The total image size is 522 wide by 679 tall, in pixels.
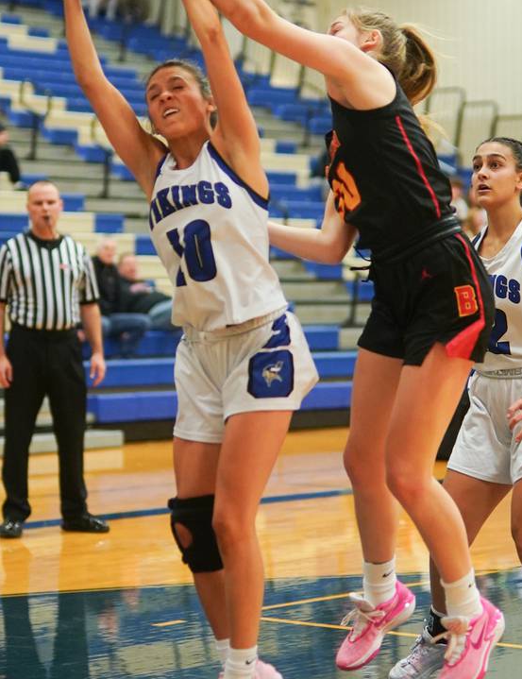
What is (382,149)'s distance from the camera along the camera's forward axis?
3.79 metres

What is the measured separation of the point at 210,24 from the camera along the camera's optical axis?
355 centimetres

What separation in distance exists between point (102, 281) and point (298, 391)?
9843 mm

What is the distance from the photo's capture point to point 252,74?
853 inches

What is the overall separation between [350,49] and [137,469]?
297 inches

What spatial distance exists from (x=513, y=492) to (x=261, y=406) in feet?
3.22

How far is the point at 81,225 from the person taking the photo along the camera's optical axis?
15.5 m

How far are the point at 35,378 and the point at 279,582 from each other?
2.19 metres

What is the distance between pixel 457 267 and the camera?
12.8 feet

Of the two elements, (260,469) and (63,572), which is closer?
(260,469)

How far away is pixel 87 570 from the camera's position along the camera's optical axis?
682 cm

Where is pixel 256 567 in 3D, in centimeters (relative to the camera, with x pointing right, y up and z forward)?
(-1, -57, 365)

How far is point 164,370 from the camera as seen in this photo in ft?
44.1

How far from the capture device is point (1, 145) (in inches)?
594

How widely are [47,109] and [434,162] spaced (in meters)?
13.9

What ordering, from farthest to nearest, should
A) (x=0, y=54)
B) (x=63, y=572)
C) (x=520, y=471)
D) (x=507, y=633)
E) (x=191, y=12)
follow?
1. (x=0, y=54)
2. (x=63, y=572)
3. (x=507, y=633)
4. (x=520, y=471)
5. (x=191, y=12)

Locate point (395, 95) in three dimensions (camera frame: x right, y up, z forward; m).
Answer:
(0.35, 0.64, 3.82)

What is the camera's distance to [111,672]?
4.79 metres

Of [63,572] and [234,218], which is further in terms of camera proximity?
[63,572]

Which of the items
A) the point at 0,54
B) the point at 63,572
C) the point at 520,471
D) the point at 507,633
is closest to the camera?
the point at 520,471

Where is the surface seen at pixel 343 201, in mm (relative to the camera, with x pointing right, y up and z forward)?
(224, 376, 3962)

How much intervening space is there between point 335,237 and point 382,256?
24 centimetres
